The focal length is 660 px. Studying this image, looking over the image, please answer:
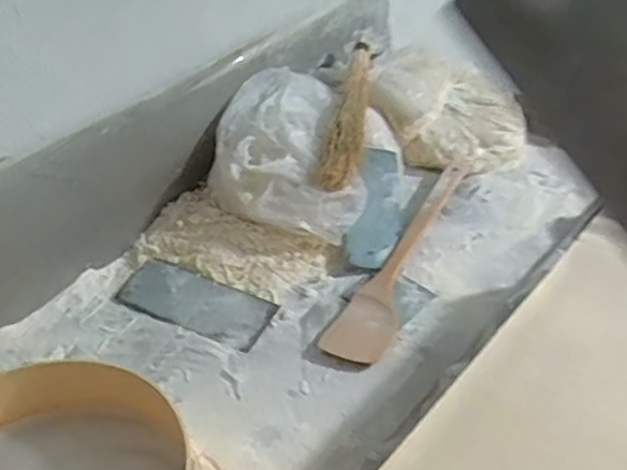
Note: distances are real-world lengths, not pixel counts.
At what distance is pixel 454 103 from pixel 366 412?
568 mm

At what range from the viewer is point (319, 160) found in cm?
84.5

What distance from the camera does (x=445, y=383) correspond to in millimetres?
662

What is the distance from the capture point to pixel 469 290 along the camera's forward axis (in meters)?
0.791

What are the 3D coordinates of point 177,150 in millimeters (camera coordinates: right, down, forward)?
(-179, -111, 878)

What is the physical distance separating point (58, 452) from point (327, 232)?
395mm

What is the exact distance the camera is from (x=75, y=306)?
2.688 ft

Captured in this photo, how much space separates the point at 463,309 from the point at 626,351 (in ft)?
0.779

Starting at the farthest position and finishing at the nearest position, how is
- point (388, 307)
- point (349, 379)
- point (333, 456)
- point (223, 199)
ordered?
point (223, 199) → point (388, 307) → point (349, 379) → point (333, 456)

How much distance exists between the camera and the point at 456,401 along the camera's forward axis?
54.1cm

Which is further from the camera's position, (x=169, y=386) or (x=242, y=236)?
(x=242, y=236)

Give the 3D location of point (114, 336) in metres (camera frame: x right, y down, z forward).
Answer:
(-0.234, 0.119, 0.780)

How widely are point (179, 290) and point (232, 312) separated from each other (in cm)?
8.4

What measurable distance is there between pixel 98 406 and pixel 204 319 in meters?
0.183

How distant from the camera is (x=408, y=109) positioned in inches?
38.72

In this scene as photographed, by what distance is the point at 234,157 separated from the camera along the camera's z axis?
33.72 inches

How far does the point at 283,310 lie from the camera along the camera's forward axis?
78.9 centimetres

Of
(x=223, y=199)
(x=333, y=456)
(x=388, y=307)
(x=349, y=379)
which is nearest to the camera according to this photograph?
(x=333, y=456)

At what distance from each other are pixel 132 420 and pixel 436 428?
0.287 metres

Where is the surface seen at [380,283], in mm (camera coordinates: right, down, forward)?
(82, 60, 810)

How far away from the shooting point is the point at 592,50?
367 millimetres

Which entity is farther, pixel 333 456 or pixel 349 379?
pixel 349 379
